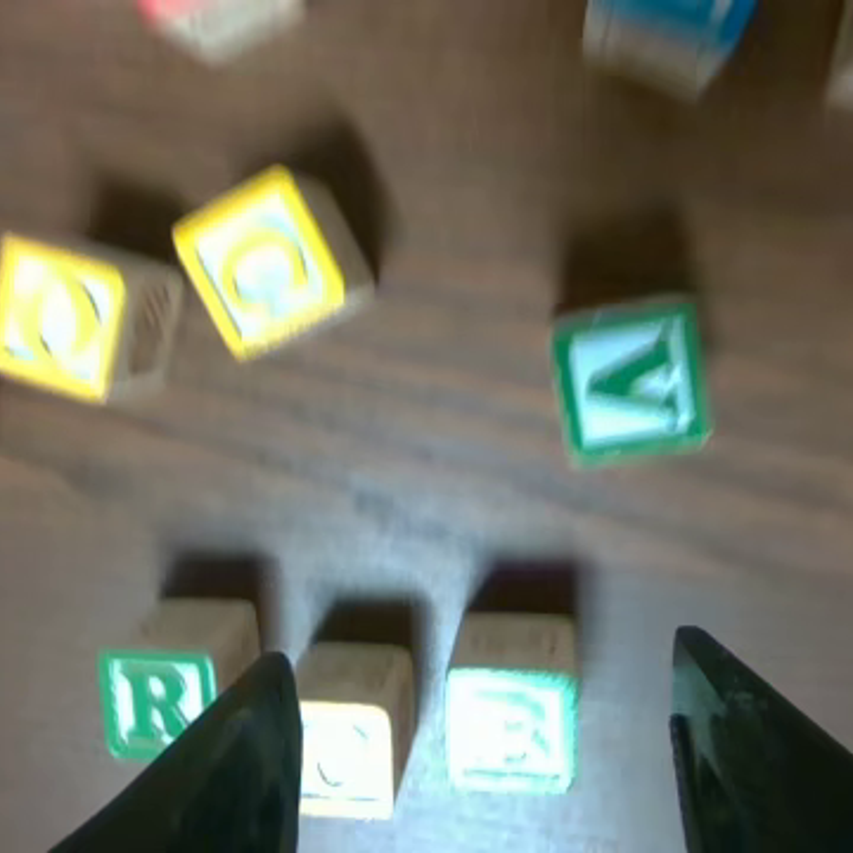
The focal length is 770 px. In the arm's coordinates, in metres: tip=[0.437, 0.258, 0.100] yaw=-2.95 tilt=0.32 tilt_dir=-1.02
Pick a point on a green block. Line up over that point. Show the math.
Green block: pixel (629, 366)
Spot straight below the gripper: (510, 506)
Error right in the picture ≈ 0.027 m
Error up in the picture ≈ 0.038 m
Picture right, in the arm's axes = (cos(yaw), sin(yaw)) = (cos(-2.95), sin(-2.95)) = (-0.982, -0.190)
Picture up, in the arm's axes = (-sin(yaw), cos(yaw)) = (0.190, -0.982)
Move = error right * picture right + error up * picture up = 0.027 * (-0.982, -0.190) + 0.038 * (0.190, -0.982) = (-0.019, -0.042) m
Goal = tip + move = (0.437, 0.258) + (-0.019, -0.042) = (0.418, 0.216) m
Distance to move = sqrt((-0.019)^2 + (-0.042)^2) = 0.046 m
Lined up already (within 0.02 m)? 0.046 >= 0.02, so no
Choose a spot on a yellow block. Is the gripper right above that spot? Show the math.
Yellow block: pixel (60, 292)
Spot straight below the gripper: (510, 506)
Error right in the picture ≈ -0.099 m
Error up in the picture ≈ 0.053 m
Picture right, in the arm's axes = (cos(yaw), sin(yaw)) = (cos(-2.95), sin(-2.95)) = (-0.982, -0.190)
Picture up, in the arm's axes = (-sin(yaw), cos(yaw)) = (0.190, -0.982)
Move = error right * picture right + error up * picture up = -0.099 * (-0.982, -0.190) + 0.053 * (0.190, -0.982) = (0.107, -0.033) m
Goal = tip + move = (0.437, 0.258) + (0.107, -0.033) = (0.544, 0.225) m
Distance to move = sqrt(0.107^2 + (-0.033)^2) = 0.112 m
Lined up (within 0.02 m)? 0.112 >= 0.02, so no
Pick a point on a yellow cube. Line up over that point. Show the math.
Yellow cube: pixel (271, 257)
Spot straight below the gripper: (510, 506)
Error right in the picture ≈ -0.049 m
Error up in the picture ≈ 0.061 m
Picture right, in the arm's axes = (cos(yaw), sin(yaw)) = (cos(-2.95), sin(-2.95)) = (-0.982, -0.190)
Picture up, in the arm's axes = (-sin(yaw), cos(yaw)) = (0.190, -0.982)
Move = error right * picture right + error up * picture up = -0.049 * (-0.982, -0.190) + 0.061 * (0.190, -0.982) = (0.060, -0.051) m
Goal = tip + move = (0.437, 0.258) + (0.060, -0.051) = (0.497, 0.207) m
Distance to move = sqrt(0.060^2 + (-0.051)^2) = 0.079 m
Lined up already (within 0.02 m)? 0.079 >= 0.02, so no
